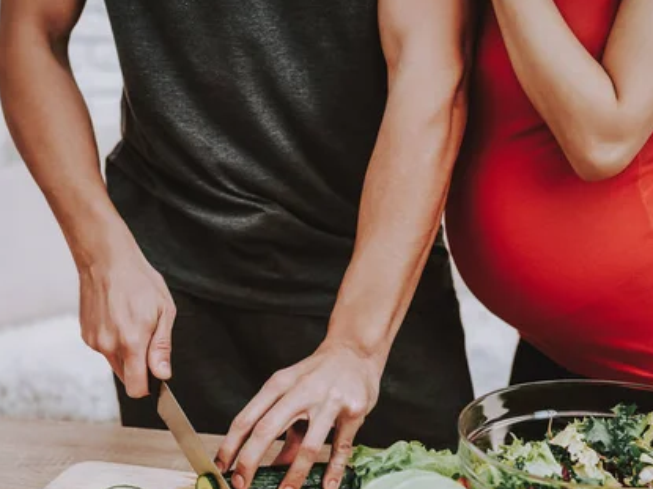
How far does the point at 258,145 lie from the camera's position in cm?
153

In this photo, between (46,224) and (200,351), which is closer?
(200,351)

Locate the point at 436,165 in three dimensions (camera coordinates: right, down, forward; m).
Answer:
(0.15, -0.11, 1.34)

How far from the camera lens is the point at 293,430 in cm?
121

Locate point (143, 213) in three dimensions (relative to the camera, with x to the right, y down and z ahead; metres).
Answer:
(-0.31, -0.05, 1.63)

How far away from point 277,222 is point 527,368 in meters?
0.45

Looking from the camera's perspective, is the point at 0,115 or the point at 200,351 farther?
the point at 0,115

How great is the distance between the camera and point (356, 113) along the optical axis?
152 centimetres

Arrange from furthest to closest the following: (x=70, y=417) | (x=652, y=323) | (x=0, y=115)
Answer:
1. (x=0, y=115)
2. (x=70, y=417)
3. (x=652, y=323)

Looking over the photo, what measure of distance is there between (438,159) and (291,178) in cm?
29

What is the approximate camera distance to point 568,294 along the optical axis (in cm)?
133

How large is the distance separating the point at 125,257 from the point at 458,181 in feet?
1.64

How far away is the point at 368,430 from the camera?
1.67 metres

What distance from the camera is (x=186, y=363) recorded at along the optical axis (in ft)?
5.34

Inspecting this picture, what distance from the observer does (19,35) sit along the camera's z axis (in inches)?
61.0

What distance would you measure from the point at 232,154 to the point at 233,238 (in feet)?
0.44

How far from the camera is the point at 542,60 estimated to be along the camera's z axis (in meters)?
1.25

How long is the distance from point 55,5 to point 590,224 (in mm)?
899

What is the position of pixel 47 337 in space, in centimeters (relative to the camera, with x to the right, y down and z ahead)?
(-81, 27, 280)

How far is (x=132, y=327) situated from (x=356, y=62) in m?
0.52

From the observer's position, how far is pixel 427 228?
1326 millimetres

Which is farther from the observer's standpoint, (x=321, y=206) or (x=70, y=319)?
(x=70, y=319)

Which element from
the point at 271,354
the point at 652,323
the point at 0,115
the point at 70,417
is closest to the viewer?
the point at 652,323
